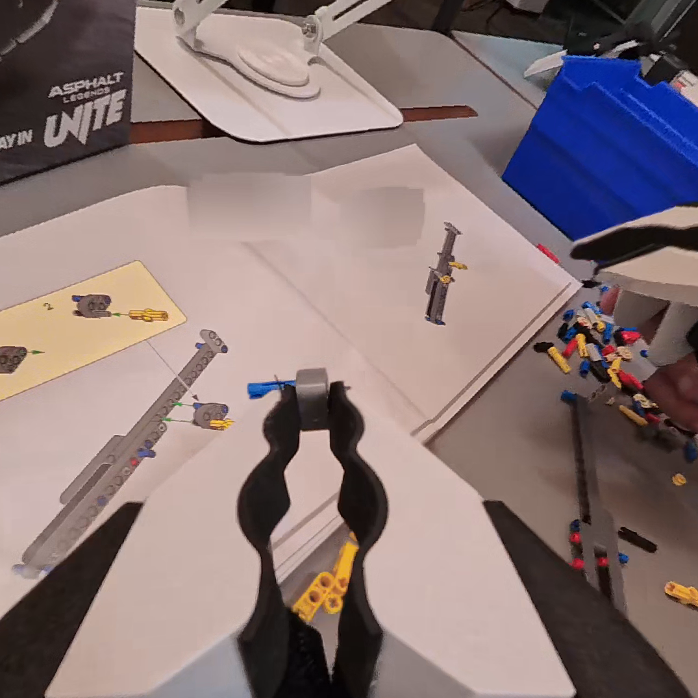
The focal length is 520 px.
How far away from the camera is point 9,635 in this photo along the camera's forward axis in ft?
0.203

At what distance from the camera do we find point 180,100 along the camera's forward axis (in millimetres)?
408

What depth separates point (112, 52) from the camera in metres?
0.300

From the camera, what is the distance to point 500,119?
683 mm

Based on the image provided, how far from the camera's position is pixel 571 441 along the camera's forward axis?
328 millimetres

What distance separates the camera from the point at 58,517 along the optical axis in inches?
6.74

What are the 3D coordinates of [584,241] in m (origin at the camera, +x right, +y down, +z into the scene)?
(0.103, -0.042, 0.253)

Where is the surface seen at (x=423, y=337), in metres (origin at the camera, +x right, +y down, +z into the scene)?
(0.044, -0.002, 0.330)

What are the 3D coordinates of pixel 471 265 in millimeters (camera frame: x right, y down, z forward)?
(89, -54, 417)

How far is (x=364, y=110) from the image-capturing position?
52.7 cm

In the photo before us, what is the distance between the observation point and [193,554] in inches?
3.07

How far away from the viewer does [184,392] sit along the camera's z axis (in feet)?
0.747
